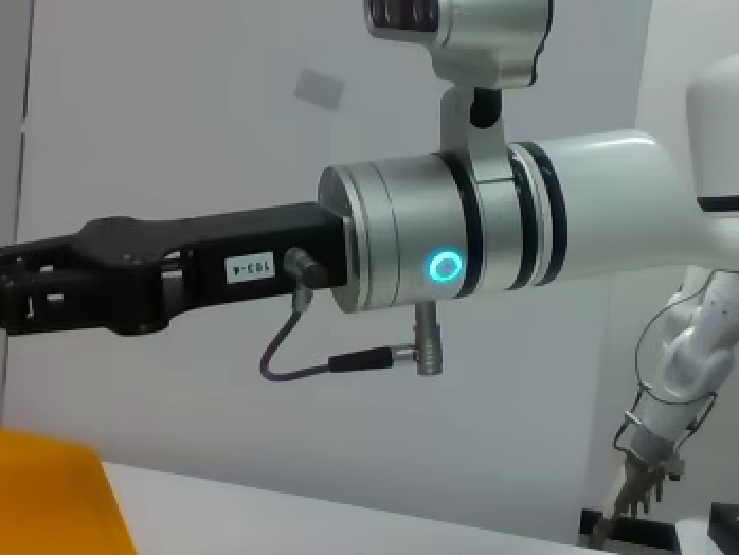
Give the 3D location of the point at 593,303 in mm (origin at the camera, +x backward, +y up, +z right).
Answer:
(-836, -17, 145)

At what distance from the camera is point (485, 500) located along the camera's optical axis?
0.868 m

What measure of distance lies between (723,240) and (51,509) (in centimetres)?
31.1

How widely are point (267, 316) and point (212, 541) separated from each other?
0.167 metres

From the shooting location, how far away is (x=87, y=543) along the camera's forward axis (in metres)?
0.524

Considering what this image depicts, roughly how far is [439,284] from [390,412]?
335 mm

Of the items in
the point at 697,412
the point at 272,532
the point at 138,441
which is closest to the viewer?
the point at 272,532

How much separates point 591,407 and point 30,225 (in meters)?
0.394

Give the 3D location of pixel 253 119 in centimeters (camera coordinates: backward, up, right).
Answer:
(-84.1, 10.4, -7.6)

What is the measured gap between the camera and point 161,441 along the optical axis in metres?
0.887

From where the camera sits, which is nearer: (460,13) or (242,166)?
(460,13)

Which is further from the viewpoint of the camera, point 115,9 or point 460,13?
point 115,9

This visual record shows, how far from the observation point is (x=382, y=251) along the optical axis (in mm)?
524

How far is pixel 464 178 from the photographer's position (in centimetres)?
53.7

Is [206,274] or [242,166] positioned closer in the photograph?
[206,274]

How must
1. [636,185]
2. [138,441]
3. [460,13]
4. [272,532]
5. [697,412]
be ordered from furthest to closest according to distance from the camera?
[697,412] > [138,441] > [272,532] > [636,185] > [460,13]

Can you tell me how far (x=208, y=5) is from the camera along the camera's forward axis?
0.832 m

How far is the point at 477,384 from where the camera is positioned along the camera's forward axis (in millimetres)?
855

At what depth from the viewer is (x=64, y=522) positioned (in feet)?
1.723

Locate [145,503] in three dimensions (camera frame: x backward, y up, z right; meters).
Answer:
(-0.805, -0.140, -0.139)

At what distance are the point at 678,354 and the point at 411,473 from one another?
115.8cm

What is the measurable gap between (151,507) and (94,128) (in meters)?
0.252

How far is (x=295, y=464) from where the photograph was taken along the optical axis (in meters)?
0.879
